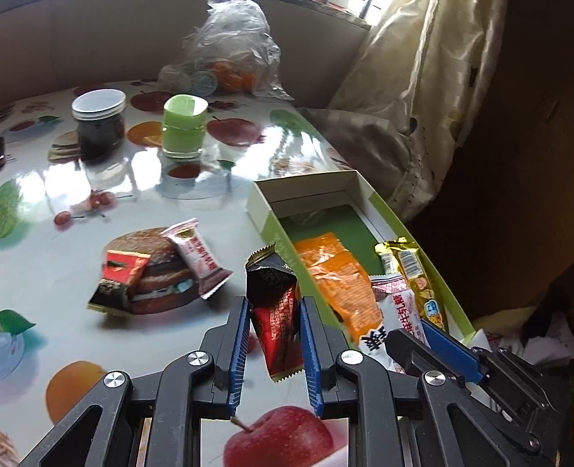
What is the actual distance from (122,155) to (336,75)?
0.62 metres

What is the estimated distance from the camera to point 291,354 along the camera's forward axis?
4.19 inches

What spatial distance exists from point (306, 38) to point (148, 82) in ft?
1.27

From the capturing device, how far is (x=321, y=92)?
68.9 centimetres

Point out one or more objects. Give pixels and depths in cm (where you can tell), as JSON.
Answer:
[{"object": "curtain", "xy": [421, 68], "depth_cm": 50.4}, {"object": "fruit-print table", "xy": [26, 211]}, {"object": "dark jar", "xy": [100, 123], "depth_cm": 24.9}, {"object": "green jar", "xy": [184, 126], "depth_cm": 27.3}]

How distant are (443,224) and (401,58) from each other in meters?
0.56

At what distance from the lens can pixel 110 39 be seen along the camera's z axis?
0.35m

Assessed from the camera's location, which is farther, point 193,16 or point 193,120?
point 193,16

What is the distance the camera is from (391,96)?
2.121ft

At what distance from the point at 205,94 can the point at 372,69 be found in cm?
46.2

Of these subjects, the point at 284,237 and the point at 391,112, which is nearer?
the point at 284,237

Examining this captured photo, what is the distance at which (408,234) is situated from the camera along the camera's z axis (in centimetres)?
28.9

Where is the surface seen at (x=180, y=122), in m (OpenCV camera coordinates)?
(-0.115, -0.121, 0.268)

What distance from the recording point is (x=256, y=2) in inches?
17.12

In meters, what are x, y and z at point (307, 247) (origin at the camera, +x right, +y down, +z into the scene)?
(0.020, 0.013, 0.269)

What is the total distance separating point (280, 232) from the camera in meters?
0.23

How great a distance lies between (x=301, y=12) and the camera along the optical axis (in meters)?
0.49

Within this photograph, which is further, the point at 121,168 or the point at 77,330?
the point at 121,168
